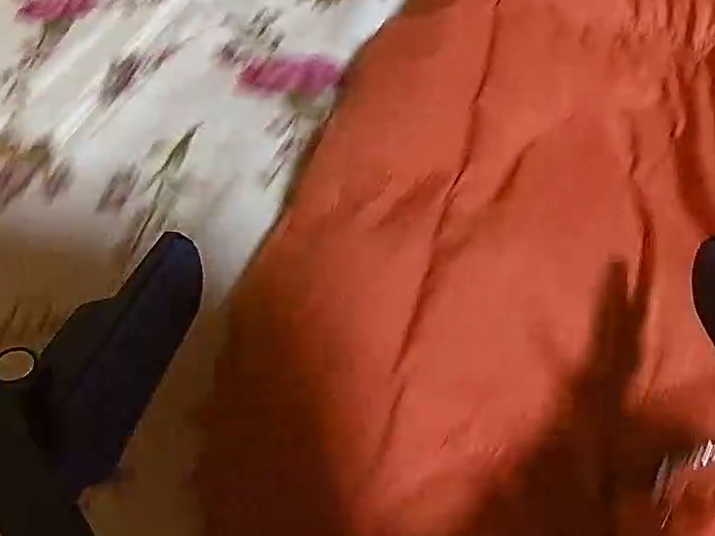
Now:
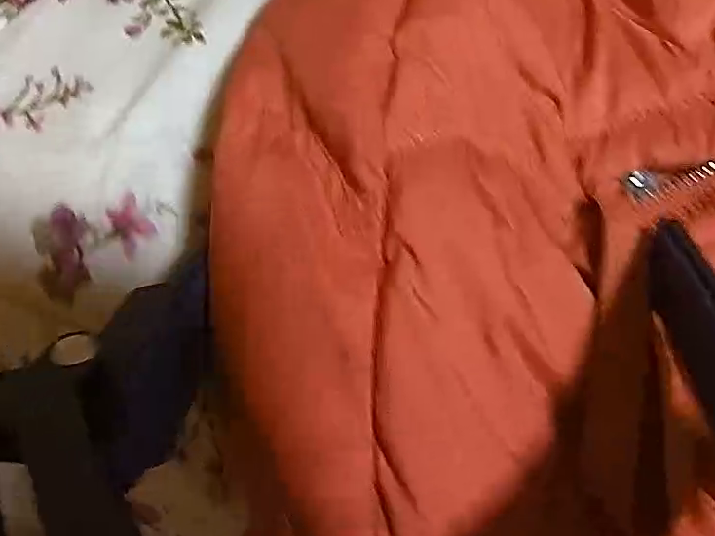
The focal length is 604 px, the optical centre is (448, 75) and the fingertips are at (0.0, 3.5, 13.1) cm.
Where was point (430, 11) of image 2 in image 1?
[464, 261]
